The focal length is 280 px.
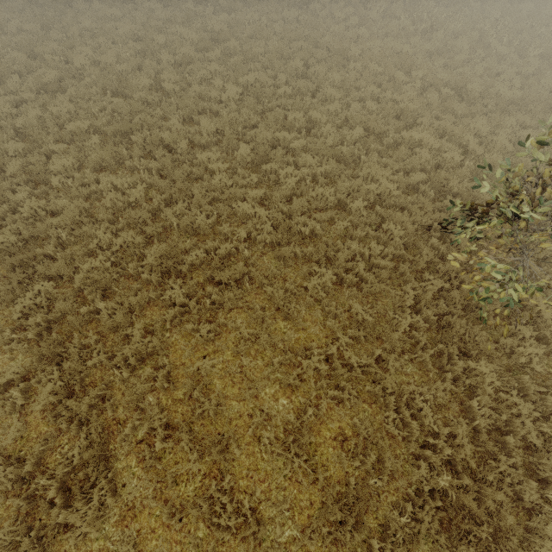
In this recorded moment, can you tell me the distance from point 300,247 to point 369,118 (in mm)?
6050

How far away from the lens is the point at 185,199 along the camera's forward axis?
23.7 feet

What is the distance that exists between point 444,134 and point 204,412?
37.3 feet

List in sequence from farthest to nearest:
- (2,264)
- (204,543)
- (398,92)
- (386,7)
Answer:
(386,7) > (398,92) > (2,264) > (204,543)

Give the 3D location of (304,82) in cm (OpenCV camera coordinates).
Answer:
(113, -777, 1108)

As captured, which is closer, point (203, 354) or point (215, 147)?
point (203, 354)

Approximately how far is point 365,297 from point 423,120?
24.4ft

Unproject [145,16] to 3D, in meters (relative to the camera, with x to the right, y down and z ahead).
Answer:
(-6.66, -13.21, 14.07)

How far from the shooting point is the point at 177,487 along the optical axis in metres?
4.50

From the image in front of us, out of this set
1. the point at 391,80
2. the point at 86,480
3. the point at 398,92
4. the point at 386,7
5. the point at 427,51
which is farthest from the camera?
the point at 386,7

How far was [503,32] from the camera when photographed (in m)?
13.7

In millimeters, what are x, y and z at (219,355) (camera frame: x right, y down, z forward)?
(-1152, 1627, 5629)

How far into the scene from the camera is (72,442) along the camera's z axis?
4773 mm

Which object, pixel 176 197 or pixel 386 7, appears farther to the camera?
pixel 386 7

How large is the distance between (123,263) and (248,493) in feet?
16.2

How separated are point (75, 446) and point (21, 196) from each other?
613cm

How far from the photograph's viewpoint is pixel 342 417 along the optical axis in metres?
5.00

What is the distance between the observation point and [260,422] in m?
4.80

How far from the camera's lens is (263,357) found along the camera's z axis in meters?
5.64

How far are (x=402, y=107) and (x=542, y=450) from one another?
10.6 metres

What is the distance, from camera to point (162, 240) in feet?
22.6

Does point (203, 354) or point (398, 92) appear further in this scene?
point (398, 92)

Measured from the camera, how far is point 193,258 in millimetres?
6430
